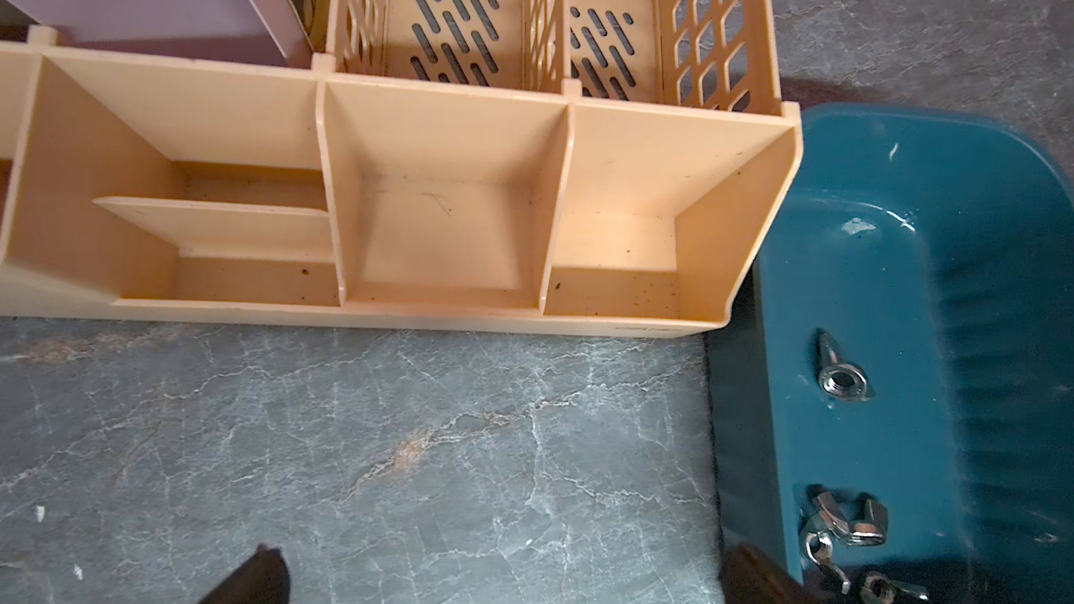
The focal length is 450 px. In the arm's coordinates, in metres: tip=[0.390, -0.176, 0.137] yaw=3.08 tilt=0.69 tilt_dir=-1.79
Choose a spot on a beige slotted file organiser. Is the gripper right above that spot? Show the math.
Beige slotted file organiser: at (79, 184)
Going straight down, the gripper lands at: (469, 480)
Offset right in the picture: about -0.132 m
Offset up in the picture: about 0.097 m
Picture right, in the arm's axes = (cos(yaw), sin(yaw)) = (cos(3.08), sin(3.08)) = (-0.998, 0.062)
Picture up, in the arm's axes = (-sin(yaw), cos(yaw)) = (-0.062, -0.998)
Move = offset right * picture right + offset up * picture up = -0.132 * (-0.998, 0.062) + 0.097 * (-0.062, -0.998) = (0.126, -0.105) m
Goal = tip + move = (0.390, -0.176) + (0.126, -0.105) = (0.516, -0.281) m
Distance to move = sqrt(0.126^2 + (-0.105)^2) = 0.164 m
Lined up (within 0.02 m)? 0.164 >= 0.02, so no
